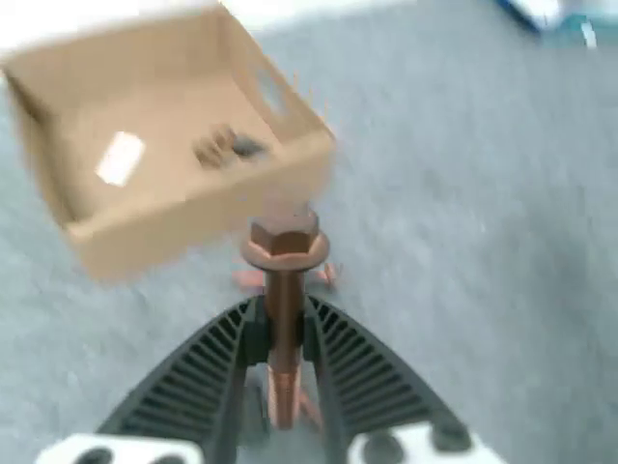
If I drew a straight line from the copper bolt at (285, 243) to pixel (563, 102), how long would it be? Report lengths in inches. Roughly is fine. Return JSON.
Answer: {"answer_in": 20}
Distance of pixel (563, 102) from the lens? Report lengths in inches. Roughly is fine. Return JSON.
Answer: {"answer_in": 19}
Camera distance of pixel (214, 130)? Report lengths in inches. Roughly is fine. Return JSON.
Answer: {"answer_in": 16}
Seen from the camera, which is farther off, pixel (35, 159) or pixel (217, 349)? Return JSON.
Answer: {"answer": "pixel (35, 159)"}
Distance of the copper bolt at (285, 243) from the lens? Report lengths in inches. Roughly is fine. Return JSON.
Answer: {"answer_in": 4}
